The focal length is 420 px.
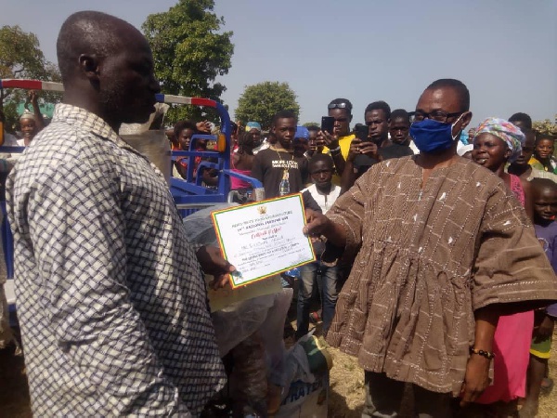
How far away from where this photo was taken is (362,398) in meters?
3.31

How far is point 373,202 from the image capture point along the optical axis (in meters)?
2.10

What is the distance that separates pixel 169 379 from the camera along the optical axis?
3.81 feet

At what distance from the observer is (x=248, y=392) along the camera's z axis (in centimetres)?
198

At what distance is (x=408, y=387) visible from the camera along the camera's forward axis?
11.5 feet

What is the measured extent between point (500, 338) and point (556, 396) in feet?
3.90

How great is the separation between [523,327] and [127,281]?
2797 millimetres

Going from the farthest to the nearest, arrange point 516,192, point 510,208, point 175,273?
point 516,192 > point 510,208 > point 175,273

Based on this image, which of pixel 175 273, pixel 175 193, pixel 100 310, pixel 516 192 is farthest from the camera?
pixel 175 193

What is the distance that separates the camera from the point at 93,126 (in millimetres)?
1146

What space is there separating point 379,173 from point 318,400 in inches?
55.5

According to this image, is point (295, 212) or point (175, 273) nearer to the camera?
point (175, 273)

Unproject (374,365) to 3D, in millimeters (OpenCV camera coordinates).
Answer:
(429, 698, 1876)

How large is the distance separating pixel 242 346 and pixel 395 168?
1.14 metres

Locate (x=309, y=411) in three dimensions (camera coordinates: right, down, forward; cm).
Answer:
(18, 118, 246)

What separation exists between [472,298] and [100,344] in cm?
149

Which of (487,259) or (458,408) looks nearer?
(487,259)

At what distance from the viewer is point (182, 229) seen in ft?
4.25

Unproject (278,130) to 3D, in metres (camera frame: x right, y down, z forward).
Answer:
(0.01, -0.91, 4.86)

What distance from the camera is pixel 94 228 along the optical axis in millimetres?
1004

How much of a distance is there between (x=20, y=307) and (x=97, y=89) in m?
0.64

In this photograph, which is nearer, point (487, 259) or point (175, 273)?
point (175, 273)

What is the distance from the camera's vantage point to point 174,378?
1276 mm
